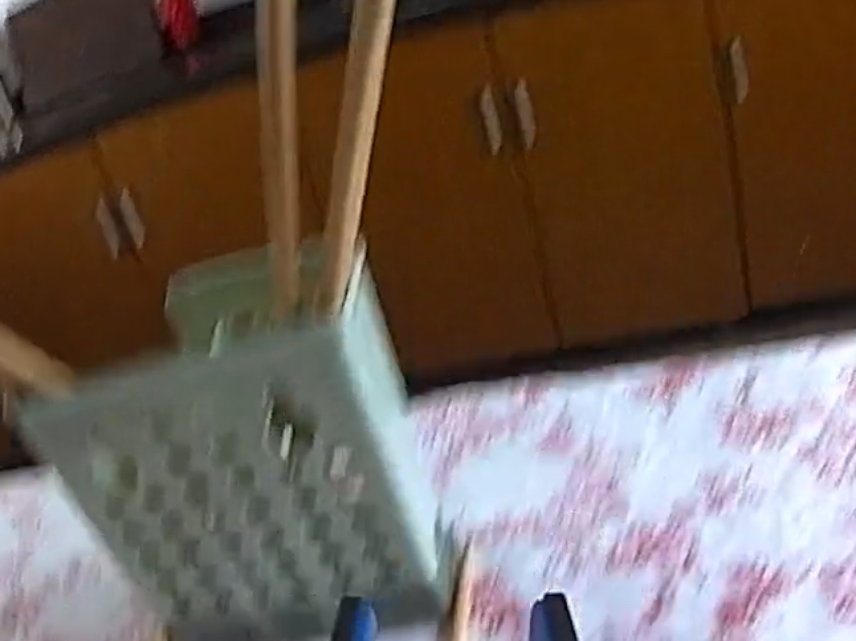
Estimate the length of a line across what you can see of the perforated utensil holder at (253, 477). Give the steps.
Actual span ≈ 15.1 cm
Opposite edges: (173, 282), (283, 638)
Span in the image = √((283 - 173)² + (638 - 282)²) = 373 px
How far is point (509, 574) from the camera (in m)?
0.335
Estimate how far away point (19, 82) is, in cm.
178.3
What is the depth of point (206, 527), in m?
0.293
